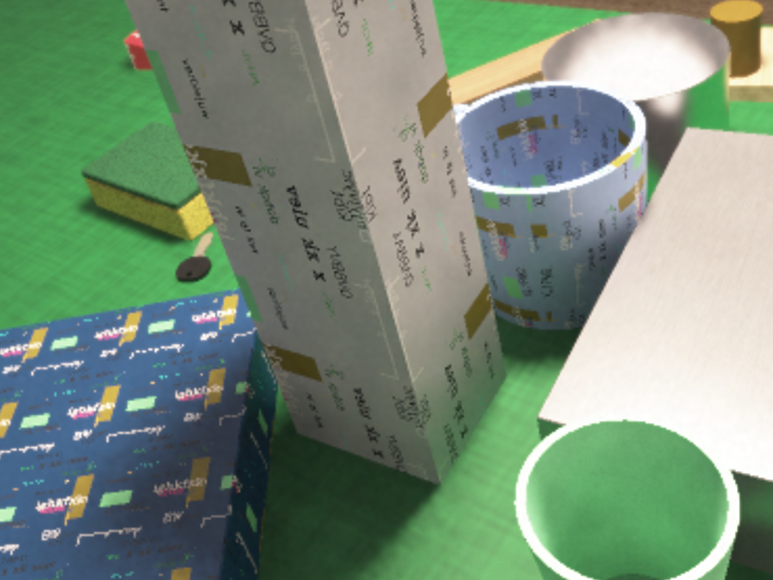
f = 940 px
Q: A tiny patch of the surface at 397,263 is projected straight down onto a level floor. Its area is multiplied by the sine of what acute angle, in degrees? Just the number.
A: 0
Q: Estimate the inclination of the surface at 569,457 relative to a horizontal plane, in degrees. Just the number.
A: 82
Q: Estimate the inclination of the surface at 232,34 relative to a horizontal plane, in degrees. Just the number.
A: 90
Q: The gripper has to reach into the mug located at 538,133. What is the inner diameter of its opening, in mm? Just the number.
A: 89
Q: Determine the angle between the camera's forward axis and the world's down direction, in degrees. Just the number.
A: 50
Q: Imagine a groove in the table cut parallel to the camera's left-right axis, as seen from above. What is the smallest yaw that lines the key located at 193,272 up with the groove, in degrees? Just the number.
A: 81
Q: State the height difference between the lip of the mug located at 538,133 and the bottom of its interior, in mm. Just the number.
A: 86
